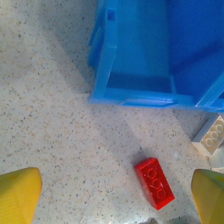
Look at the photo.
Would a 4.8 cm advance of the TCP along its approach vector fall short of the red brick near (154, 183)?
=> yep
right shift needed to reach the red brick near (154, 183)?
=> yep
